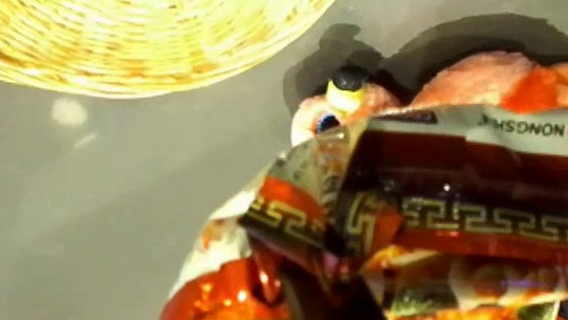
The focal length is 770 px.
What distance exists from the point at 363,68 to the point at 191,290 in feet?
1.118

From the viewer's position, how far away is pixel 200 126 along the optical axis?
560 mm

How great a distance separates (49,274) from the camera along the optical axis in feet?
2.401

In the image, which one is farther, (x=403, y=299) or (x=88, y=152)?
(x=88, y=152)

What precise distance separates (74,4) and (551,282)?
14.07 inches

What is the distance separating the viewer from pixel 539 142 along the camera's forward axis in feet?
0.583

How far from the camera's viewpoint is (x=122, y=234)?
2.208 feet

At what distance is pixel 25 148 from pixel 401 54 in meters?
0.286

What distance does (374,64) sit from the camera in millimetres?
514

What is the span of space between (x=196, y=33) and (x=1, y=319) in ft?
1.673

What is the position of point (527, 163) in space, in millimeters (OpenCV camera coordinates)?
(52, 1, 174)

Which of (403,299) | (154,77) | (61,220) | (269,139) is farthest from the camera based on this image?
(61,220)

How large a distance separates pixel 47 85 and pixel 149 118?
4.54 inches

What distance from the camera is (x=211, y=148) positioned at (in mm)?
579

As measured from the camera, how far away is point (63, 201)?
0.633 m

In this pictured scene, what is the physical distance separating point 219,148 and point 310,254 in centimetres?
42.8

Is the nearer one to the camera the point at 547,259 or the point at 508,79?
the point at 547,259

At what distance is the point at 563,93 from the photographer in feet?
1.598

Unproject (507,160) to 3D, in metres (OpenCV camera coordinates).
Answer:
(0.047, 0.000, 0.173)

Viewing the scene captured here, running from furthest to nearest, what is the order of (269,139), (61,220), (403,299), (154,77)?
(61,220) > (269,139) > (154,77) > (403,299)

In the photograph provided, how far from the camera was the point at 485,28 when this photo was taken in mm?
494

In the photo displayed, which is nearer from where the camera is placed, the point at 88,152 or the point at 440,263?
the point at 440,263

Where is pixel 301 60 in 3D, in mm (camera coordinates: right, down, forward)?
(10, -64, 512)
